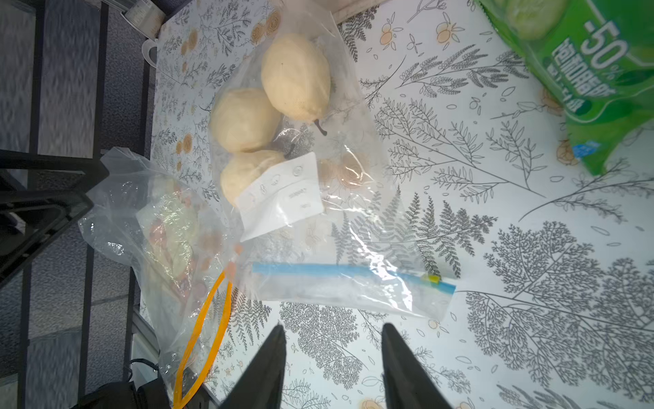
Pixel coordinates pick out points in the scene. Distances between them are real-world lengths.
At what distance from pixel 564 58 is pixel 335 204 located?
199 mm

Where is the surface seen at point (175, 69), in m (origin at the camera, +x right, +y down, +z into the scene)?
(-0.351, -0.289, 0.519)

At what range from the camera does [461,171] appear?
0.195m

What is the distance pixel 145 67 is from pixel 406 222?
77.5 cm

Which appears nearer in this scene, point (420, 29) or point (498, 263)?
point (498, 263)

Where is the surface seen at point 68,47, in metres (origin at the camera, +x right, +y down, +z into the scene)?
(-0.572, -0.322, 0.499)

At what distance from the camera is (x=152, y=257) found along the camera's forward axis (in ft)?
1.826

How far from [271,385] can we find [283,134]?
0.940 ft

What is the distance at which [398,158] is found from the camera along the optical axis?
0.740 feet

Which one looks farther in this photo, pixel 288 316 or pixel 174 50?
pixel 174 50

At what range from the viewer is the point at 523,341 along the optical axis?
16.8 centimetres

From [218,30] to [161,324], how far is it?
588mm

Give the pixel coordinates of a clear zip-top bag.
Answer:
(353,219)

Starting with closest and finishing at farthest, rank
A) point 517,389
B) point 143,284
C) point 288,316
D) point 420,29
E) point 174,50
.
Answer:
point 517,389
point 420,29
point 288,316
point 174,50
point 143,284

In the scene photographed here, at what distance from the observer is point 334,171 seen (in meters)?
0.268

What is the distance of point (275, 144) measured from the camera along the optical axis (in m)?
0.323

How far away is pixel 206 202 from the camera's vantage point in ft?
1.392

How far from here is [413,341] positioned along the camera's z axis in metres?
0.212

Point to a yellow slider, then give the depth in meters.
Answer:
[433, 279], 0.204 meters
